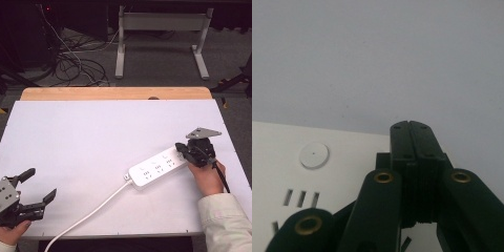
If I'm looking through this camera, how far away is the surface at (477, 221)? Approx. 51 millimeters.
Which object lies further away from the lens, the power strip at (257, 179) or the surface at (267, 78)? The surface at (267, 78).
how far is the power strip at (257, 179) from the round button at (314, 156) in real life Approx. 28 millimeters.
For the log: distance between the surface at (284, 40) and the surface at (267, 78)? Approx. 49 millimeters.
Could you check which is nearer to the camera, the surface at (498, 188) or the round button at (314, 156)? The round button at (314, 156).
